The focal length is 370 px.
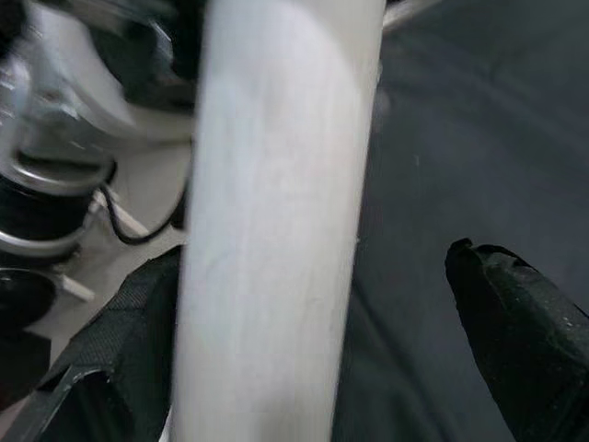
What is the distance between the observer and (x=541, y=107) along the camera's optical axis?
0.966 ft

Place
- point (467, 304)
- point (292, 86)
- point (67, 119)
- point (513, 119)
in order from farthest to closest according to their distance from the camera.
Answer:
point (513, 119) → point (67, 119) → point (467, 304) → point (292, 86)

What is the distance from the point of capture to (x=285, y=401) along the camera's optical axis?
65mm

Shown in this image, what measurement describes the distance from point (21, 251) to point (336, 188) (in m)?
0.222

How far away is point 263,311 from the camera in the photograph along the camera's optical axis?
64mm

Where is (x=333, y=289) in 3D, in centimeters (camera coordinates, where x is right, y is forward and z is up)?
(0.7, 7.0, -1.4)

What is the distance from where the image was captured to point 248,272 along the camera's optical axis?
64 mm

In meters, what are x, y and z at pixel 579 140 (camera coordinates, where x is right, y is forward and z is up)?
(0.206, 0.268, 0.054)

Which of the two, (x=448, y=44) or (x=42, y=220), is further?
(x=448, y=44)

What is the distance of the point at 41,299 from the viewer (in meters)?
0.236

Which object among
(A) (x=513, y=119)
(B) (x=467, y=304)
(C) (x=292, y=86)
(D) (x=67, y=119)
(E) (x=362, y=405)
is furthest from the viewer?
(A) (x=513, y=119)

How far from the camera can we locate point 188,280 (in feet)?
0.232

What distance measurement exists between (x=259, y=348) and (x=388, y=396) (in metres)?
0.178

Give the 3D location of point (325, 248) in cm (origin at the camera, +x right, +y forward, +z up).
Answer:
(0.6, 6.8, -0.6)

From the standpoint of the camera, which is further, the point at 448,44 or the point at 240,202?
the point at 448,44

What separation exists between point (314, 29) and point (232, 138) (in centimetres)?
2.3

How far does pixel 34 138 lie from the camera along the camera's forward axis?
0.169 metres

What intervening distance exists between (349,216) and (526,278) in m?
0.038

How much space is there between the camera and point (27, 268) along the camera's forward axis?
22.4 cm

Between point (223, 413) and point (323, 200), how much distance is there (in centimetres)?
4.2

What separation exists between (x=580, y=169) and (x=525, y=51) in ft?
0.464

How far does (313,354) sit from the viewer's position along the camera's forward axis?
67 mm

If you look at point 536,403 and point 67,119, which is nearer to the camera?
point 536,403
